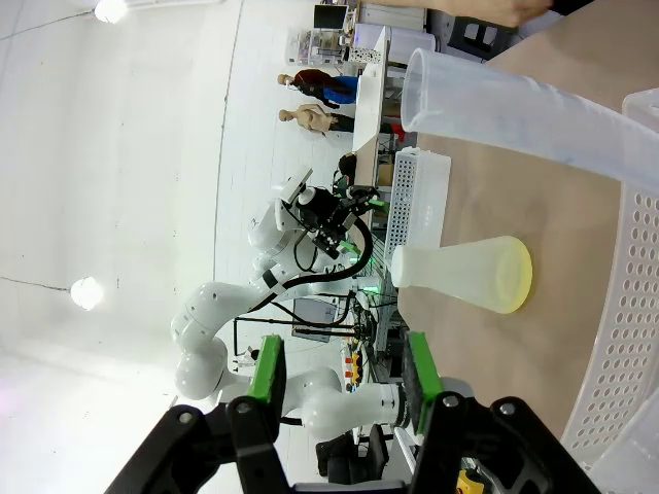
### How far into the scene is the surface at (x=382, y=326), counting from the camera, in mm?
Around 2003mm.

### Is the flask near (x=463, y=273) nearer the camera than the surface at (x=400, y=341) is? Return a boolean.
True

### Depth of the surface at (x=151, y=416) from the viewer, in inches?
Around 126.0in.

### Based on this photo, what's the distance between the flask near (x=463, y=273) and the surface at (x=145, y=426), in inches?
Around 145.7in.

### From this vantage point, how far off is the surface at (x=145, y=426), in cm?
Around 304.3cm.

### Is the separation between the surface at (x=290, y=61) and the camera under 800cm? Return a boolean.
True

